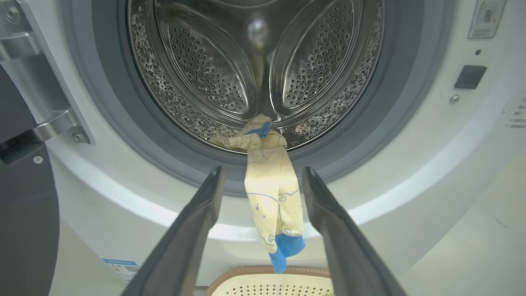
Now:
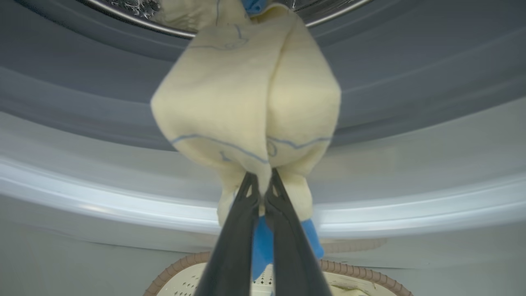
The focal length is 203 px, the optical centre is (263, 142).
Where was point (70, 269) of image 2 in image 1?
out of view
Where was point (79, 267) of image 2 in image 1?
out of view
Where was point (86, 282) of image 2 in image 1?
out of view
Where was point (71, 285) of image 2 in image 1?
out of view
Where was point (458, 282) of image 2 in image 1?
out of view
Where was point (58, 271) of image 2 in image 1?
out of view
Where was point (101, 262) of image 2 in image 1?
out of view
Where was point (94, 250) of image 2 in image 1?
out of view
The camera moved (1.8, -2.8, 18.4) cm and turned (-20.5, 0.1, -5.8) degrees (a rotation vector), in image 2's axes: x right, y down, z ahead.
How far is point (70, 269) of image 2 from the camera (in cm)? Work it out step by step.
Match in image 1: out of view, so can't triangulate
Estimated depth ≈ 31.0 cm
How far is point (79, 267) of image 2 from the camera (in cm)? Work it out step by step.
Match in image 1: out of view, so can't triangulate
Estimated depth ≈ 31.2 cm
